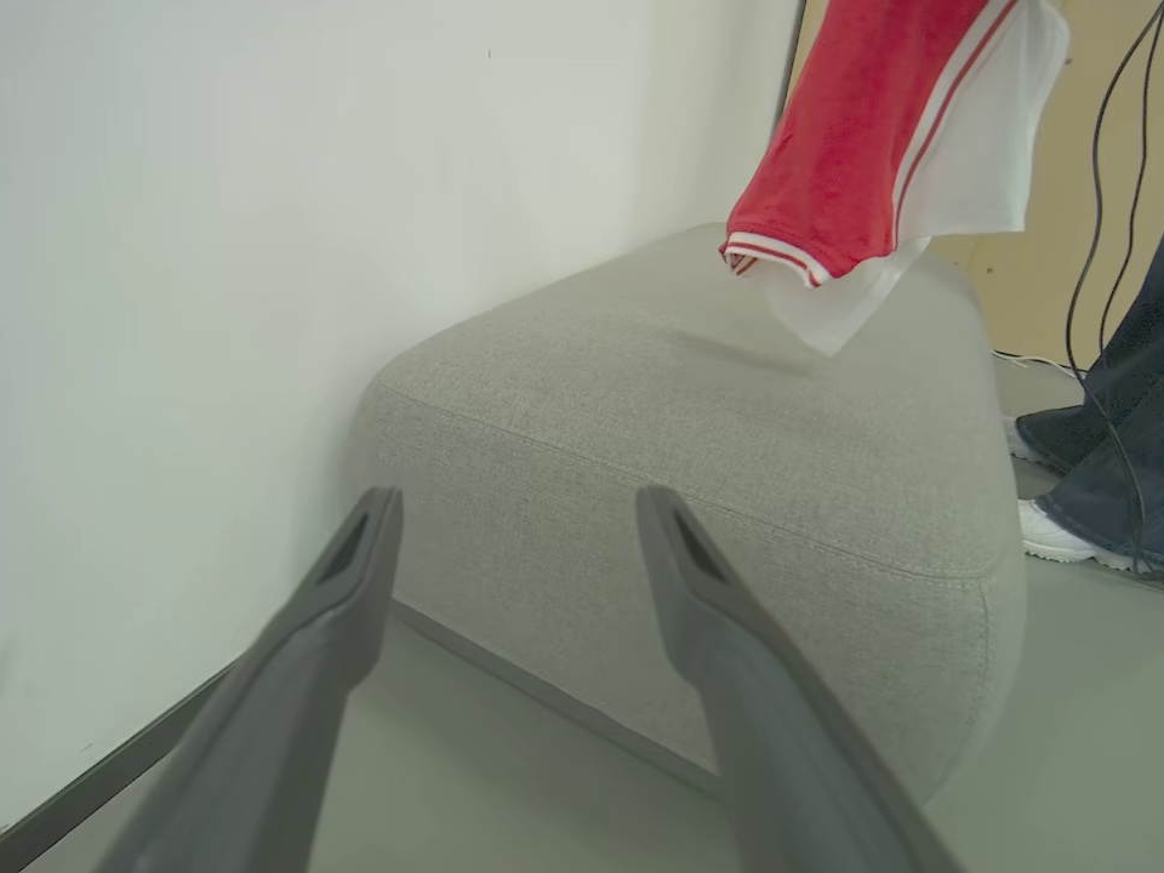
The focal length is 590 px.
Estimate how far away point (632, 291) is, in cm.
67.8
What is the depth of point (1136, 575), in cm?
82.9
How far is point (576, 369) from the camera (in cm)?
50.2
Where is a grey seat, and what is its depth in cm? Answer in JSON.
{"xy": [702, 424], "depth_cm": 43.5}
